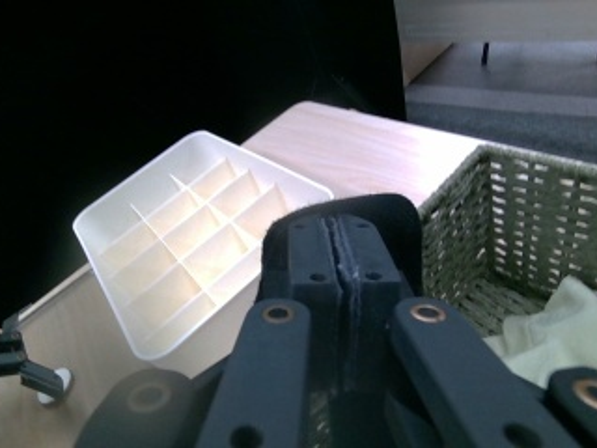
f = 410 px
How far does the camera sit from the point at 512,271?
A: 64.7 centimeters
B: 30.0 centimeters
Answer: B
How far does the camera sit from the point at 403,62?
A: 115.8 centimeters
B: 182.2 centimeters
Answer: B
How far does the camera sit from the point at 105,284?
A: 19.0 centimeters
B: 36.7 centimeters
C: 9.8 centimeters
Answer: B
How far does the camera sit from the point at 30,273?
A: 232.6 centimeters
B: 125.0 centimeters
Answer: B
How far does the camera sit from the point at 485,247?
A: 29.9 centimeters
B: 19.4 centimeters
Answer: A
